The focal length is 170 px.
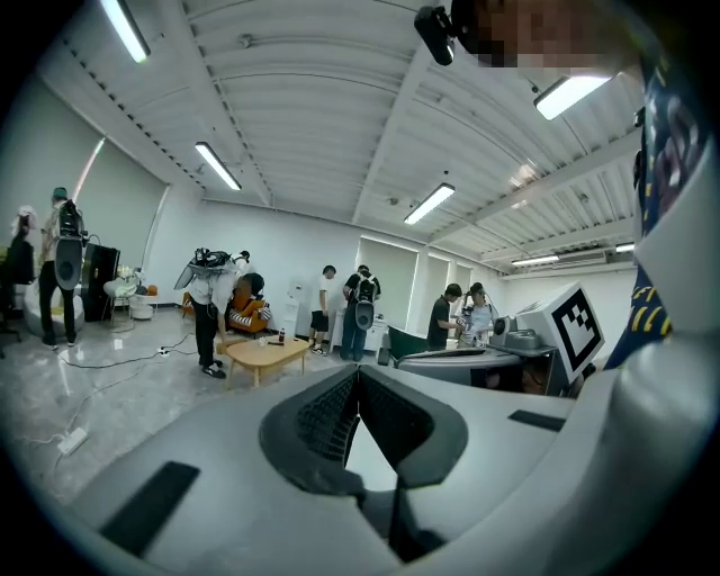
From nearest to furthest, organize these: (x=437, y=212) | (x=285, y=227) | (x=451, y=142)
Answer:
1. (x=451, y=142)
2. (x=437, y=212)
3. (x=285, y=227)

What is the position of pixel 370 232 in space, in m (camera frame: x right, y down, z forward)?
(0.323, -1.268, 4.033)

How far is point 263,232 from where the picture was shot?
3482 mm

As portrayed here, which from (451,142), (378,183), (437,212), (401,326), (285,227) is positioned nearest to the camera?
(451,142)

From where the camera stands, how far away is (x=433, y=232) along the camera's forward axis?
12.640 feet

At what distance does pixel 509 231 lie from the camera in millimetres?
2719

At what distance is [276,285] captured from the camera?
3488 millimetres

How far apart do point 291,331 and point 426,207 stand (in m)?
3.284

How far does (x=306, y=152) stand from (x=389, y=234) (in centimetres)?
270.6

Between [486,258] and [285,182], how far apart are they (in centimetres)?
530.7

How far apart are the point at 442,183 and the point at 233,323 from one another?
4.003 meters

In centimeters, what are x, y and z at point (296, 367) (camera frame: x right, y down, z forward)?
(-89.3, 122.3, 226.4)

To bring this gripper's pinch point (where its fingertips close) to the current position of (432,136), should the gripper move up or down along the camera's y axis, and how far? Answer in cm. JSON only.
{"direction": "up", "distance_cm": 162.9}

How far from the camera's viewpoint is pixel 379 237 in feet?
13.403

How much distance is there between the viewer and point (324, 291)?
303.0 cm

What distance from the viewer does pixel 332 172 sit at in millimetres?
2364

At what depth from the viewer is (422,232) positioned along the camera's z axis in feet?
13.104

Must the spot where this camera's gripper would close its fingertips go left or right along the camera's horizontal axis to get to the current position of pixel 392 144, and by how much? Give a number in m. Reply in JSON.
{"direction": "right", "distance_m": 0.396}

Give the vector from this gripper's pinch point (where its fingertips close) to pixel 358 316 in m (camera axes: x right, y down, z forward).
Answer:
(0.007, 0.523, 2.847)

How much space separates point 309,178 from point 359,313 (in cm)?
250.5

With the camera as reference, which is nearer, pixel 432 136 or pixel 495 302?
pixel 432 136

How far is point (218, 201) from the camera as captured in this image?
3.255 meters

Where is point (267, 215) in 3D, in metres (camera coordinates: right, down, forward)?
(-2.089, -1.595, 3.510)

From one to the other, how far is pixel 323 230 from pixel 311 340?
95.12 inches

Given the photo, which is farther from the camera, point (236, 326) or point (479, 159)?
point (236, 326)

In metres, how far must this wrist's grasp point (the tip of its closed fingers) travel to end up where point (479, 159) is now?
2.479

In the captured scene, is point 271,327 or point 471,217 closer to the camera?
point 471,217
